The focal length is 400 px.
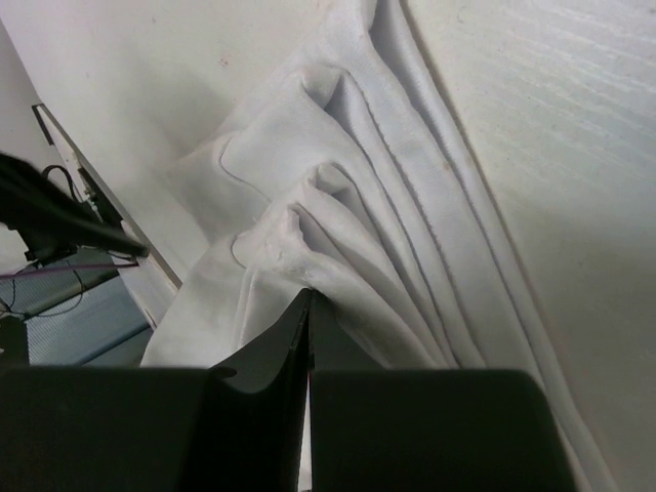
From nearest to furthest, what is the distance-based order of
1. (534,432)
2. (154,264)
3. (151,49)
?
1. (534,432)
2. (151,49)
3. (154,264)

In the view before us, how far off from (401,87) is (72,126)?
618 mm

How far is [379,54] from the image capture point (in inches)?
3.85

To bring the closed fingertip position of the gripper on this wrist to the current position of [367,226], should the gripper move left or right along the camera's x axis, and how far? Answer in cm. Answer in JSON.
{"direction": "right", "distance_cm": 1.8}

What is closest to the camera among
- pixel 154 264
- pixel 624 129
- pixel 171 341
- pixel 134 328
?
pixel 624 129

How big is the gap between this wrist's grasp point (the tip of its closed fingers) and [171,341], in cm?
7.6

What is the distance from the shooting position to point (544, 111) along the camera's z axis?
7.6 centimetres

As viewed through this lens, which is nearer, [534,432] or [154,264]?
[534,432]

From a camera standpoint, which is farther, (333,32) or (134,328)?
(134,328)

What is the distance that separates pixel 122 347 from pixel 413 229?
14.277 ft

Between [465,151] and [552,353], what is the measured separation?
0.055 meters

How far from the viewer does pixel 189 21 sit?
0.539 ft

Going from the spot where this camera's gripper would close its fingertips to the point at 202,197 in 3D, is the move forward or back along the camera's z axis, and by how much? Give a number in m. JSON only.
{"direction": "forward", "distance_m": 0.066}

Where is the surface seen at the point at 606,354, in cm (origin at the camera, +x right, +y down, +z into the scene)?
(6.2, 2.3, 8.9)

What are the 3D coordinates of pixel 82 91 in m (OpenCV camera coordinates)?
(-0.246, -0.160, 0.397)

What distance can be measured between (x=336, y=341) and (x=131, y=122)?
28.9cm

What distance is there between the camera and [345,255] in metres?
0.123

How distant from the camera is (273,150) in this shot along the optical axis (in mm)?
137

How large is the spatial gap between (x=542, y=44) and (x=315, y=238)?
0.076 metres

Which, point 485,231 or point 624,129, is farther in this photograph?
point 485,231

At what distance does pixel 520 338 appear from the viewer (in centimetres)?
10.6

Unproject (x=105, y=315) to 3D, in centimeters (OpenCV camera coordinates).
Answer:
(-197.0, 55.6, 351.5)

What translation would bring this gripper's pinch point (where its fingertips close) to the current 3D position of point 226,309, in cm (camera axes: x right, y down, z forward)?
(-3.8, 0.8, 2.5)

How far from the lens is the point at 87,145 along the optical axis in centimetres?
53.4

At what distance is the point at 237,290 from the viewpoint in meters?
0.172

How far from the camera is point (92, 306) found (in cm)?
336.7

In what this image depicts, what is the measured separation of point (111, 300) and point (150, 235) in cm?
347.2
